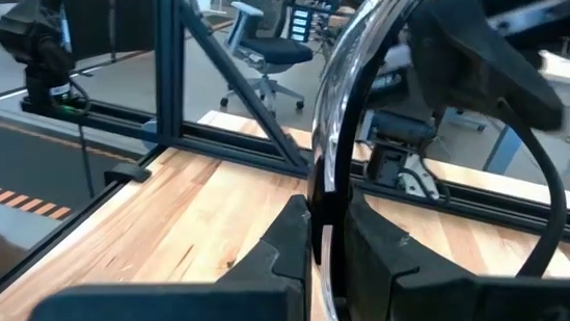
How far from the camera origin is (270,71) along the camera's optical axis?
2.561 metres

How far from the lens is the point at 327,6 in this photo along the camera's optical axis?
1932 mm

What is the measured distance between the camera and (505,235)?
1.634 feet

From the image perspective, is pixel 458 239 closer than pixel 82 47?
Yes

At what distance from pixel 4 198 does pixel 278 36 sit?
1.953 meters

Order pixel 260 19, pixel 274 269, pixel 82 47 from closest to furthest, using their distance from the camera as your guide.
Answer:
pixel 274 269 < pixel 260 19 < pixel 82 47

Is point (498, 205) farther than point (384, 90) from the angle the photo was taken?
Yes

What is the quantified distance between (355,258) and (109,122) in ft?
1.988

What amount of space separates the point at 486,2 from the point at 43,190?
174.6 cm

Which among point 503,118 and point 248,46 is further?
point 248,46

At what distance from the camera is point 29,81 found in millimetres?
573

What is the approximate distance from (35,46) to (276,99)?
2.416 meters

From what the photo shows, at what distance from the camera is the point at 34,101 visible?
1.934ft

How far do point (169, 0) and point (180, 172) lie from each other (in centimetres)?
24.4

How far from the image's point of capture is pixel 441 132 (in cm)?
287.8

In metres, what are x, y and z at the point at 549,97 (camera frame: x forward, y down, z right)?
(0.113, -0.022, 0.091)

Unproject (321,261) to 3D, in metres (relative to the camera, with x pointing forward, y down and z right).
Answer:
(0.093, 0.028, 0.010)

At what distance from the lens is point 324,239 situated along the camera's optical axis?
0.093m

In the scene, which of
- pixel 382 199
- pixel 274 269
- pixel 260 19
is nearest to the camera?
pixel 274 269

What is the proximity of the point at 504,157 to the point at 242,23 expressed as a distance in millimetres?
1934

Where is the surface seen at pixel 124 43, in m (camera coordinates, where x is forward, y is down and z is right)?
(3.183, -1.119, -1.531)

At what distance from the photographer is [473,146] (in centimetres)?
267.4

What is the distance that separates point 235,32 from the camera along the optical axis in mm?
2437
